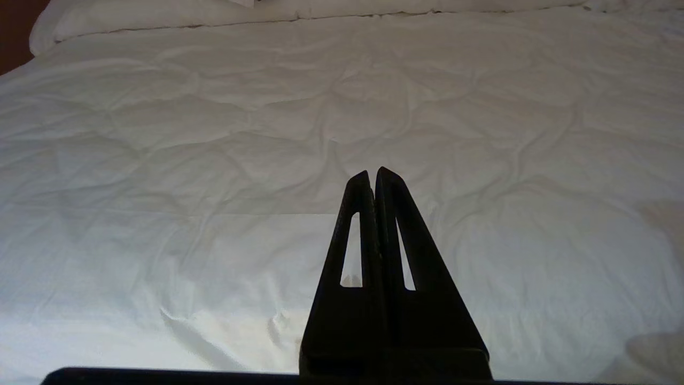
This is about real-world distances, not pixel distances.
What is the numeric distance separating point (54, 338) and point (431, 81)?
733mm

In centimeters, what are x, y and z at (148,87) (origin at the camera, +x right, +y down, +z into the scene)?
(-41.2, -23.3, 73.2)

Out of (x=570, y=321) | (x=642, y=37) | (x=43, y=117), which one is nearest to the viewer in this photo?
(x=570, y=321)

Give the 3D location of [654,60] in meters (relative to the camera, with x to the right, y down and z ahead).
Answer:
(0.702, -0.309, 0.774)

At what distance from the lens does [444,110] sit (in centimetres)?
63.7

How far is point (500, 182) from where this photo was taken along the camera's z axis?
485mm

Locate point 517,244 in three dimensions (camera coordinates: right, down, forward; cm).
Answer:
(20.6, 5.6, 40.9)

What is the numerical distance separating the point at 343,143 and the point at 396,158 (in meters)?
0.092

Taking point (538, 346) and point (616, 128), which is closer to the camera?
point (538, 346)

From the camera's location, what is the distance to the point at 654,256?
1.285 feet

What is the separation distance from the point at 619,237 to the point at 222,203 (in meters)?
0.495

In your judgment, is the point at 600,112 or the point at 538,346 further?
the point at 600,112

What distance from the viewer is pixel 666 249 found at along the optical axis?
0.396 metres

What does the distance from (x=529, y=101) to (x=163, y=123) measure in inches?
26.71

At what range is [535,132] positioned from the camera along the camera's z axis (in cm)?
57.6

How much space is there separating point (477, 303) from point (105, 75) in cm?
88.2

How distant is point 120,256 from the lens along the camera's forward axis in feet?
1.356

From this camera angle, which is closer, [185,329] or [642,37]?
[185,329]

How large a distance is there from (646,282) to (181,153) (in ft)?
2.096

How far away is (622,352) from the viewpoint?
0.372 metres

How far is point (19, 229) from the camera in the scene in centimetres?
44.5

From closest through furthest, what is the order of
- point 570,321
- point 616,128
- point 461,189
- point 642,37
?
point 570,321 < point 461,189 < point 616,128 < point 642,37

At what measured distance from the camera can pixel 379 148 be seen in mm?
550
